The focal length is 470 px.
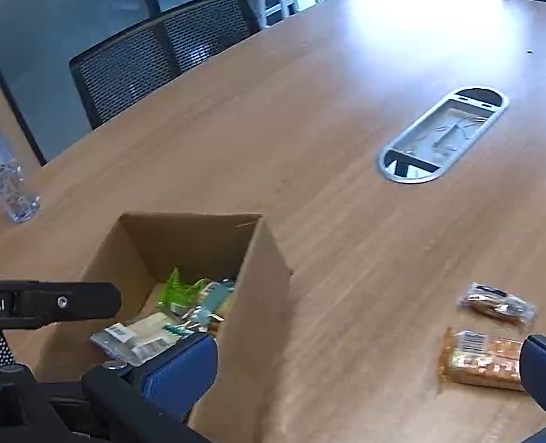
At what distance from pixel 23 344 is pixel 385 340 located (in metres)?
0.424

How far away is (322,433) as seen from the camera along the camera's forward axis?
0.348 m

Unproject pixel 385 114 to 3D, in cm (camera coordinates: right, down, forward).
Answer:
(16.0, -15.6, 66.0)

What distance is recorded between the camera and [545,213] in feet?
1.463

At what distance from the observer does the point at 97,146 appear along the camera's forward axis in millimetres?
833

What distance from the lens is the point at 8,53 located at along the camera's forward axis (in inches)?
69.20

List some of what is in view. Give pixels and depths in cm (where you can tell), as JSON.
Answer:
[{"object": "clear-wrapped snack", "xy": [495, 305]}, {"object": "orange snack packet", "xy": [482, 355], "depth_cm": 33.0}]

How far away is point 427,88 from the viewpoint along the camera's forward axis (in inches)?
27.06

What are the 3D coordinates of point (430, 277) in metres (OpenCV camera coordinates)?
(0.149, 0.054, 0.432)

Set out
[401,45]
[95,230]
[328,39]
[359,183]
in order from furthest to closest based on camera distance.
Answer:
[328,39] → [401,45] → [95,230] → [359,183]

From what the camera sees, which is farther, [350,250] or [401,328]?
[350,250]

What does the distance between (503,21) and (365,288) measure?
2.337ft

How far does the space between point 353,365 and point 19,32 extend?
2054 millimetres

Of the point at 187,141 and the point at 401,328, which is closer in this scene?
the point at 401,328

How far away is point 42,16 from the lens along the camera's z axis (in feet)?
5.897

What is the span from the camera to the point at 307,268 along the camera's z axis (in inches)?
19.05

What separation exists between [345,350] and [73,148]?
0.695m

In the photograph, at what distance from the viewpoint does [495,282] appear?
40.5 centimetres
